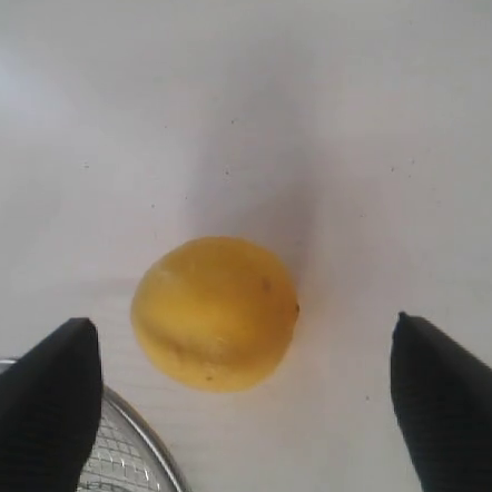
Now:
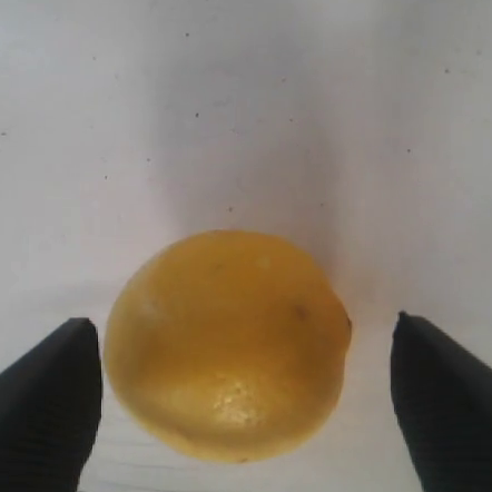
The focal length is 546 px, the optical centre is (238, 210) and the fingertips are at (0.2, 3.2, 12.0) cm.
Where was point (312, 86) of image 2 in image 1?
[305, 163]
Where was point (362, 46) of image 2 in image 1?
[341, 144]
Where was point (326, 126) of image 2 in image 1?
[310, 190]
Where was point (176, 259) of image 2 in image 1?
[191, 248]
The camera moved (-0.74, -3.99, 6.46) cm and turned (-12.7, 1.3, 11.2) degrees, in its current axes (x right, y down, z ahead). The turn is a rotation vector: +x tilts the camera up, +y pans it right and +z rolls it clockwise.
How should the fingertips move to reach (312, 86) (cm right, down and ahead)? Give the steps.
Match in image 1: (305, 163)
Lens distortion: small
With the camera's turn undone = (305, 163) rotated by (12.7, -1.3, -11.2) degrees = (272, 26)
Disparity in y = 26 - 86 = -60 px
Pixels from centre = 26 - 210 = -184 px
Depth = (focal length · move down - pixels from centre · move ahead) / disparity = (546 · (-3.99) - (-184) · 6.46) / (-60) = (-2178.54 - (-1188.64)) / (-60) = -989.9 / (-60) = 16.5 cm
Right of the camera = (x - centre x) · depth / focal length = (312 - 238) · 16.5 / 546 = 2.2 cm
Down from the camera = (y - centre y) · depth / focal length = (86 - 210) · 16.5 / 546 = -3.7 cm
Offset = (right, down, depth) - fingertips = (2.2, -3.7, 16.5) - (0.2, 3.2, 12.0) = (2.0, -6.9, 4.5) cm
Would closing now pinch that exact spot? no
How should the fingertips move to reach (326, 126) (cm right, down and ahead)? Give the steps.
Match in image 1: (310, 190)
Lens distortion: small
With the camera's turn undone = (310, 190) rotated by (12.7, -1.3, -11.2) degrees = (282, 54)
Disparity in y = 54 - 126 = -72 px
Pixels from centre = 54 - 210 = -156 px
Depth = (focal length · move down - pixels from centre · move ahead) / disparity = (546 · (-3.99) - (-156) · 6.46) / (-72) = (-2178.54 - (-1007.76)) / (-72) = -1170.78 / (-72) = 16.3 cm
Right of the camera = (x - centre x) · depth / focal length = (326 - 238) · 16.3 / 546 = 2.6 cm
Down from the camera = (y - centre y) · depth / focal length = (126 - 210) · 16.3 / 546 = -2.5 cm
Offset = (right, down, depth) - fingertips = (2.6, -2.5, 16.3) - (0.2, 3.2, 12.0) = (2.4, -5.7, 4.3) cm
Would closing now pinch that exact spot? no
